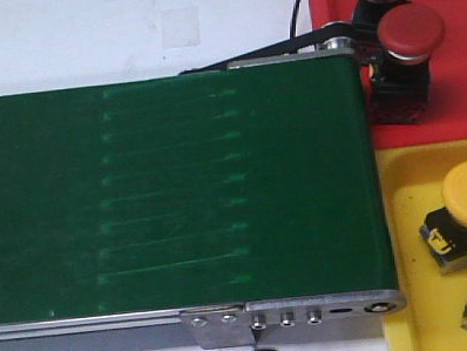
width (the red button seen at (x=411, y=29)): 37mm
